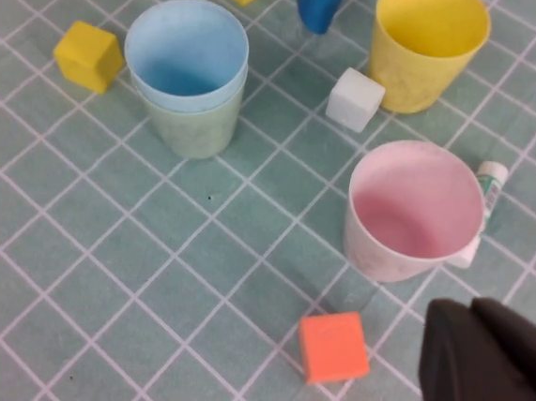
Prompt: Would moving the yellow cup @ (433,21) rightward in the camera view bring it horizontally closer to the orange block @ (332,345)? Format: JSON
Response: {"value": "no"}

Prompt: If every pixel's x is replaced by the image width minus x, which side of the orange block @ (332,345) does the yellow cup @ (433,21) land on, right or left? Format: JSON
Response: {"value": "left"}

Prompt: With y measured downward from the top of the image, whose center has the lower y number, the yellow cup @ (433,21) or the orange block @ (332,345)? Format: JSON
Response: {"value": "the yellow cup"}

Prompt: From a fixed spot the same distance from both, which of the yellow cup @ (433,21) or the orange block @ (332,345) would need more zoom to fill the frame? Format: JSON
Response: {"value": "the orange block"}

Prompt: With pixel rows counted downward from the top edge, which has the larger row number, the orange block @ (332,345) or the yellow cup @ (433,21)? Format: JSON
Response: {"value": "the orange block"}

